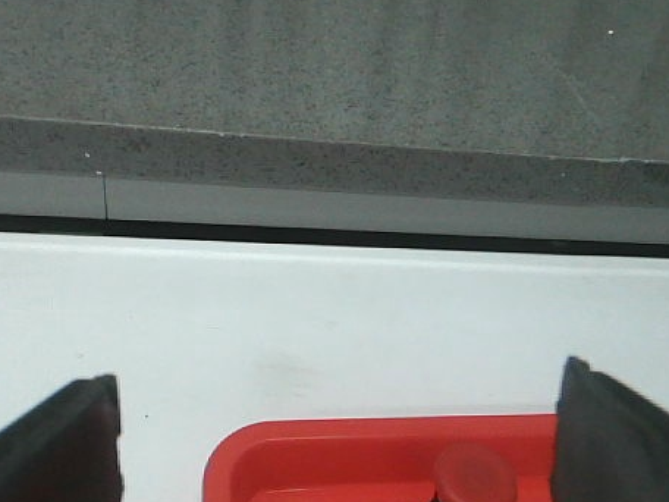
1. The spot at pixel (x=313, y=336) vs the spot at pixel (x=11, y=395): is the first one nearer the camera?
no
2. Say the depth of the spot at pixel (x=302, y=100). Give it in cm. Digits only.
54.6
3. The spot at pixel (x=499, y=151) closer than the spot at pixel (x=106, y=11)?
yes
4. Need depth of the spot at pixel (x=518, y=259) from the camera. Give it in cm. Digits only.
59.0
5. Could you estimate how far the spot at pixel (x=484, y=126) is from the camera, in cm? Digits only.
55.1
